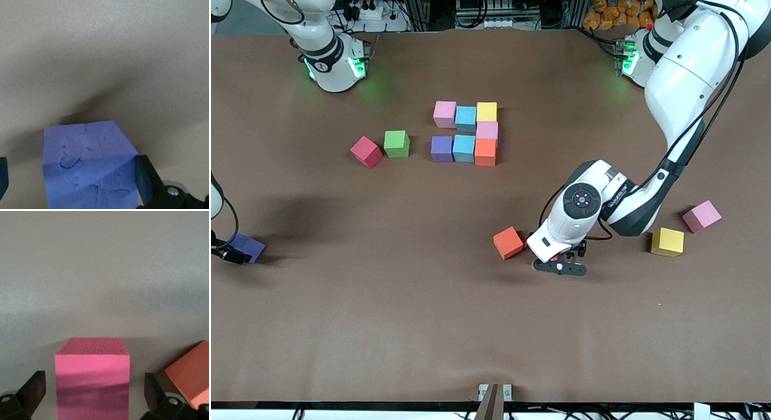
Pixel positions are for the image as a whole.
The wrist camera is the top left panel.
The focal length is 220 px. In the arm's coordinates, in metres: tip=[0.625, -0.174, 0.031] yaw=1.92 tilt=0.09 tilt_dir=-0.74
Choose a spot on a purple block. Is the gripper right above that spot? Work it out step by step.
Purple block: at (91, 169)
Where the gripper would land: (71, 158)
Error right in the image ≈ 0.016 m
Error up in the image ≈ 0.007 m (measured parallel to the ground, though from here the point appears below the landing spot)
Image right, in the arm's axes = (cos(yaw), sin(yaw)) = (cos(1.92), sin(1.92)) = (-0.342, 0.940)
Image up, in the arm's axes = (-sin(yaw), cos(yaw)) = (-0.940, -0.342)
Move = error right × image right + error up × image up = 0.016 × (-0.342, 0.940) + 0.007 × (-0.940, -0.342) = (-0.012, 0.013) m
New position = tip + move = (0.625, -0.174) + (-0.012, 0.013) = (0.613, -0.161) m
Length of the move = √((-0.012)² + 0.013²) = 0.018 m
Lined up (within 0.02 m)? 0.018 < 0.02, so yes
